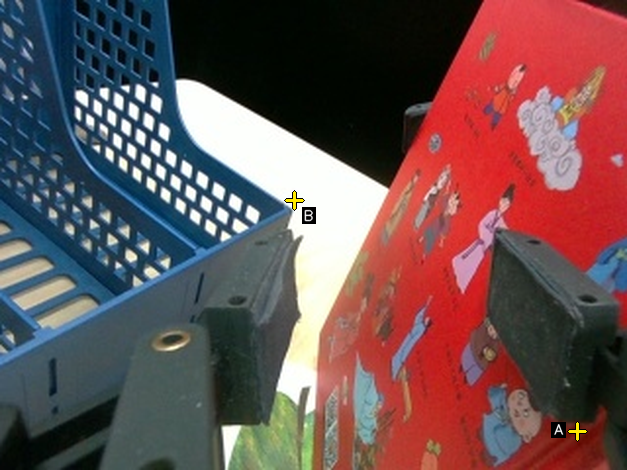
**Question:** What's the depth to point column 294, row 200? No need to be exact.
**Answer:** 0.48m

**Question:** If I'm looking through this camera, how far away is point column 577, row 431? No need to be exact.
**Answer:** 0.07m

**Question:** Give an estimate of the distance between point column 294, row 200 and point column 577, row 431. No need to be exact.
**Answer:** 0.42m

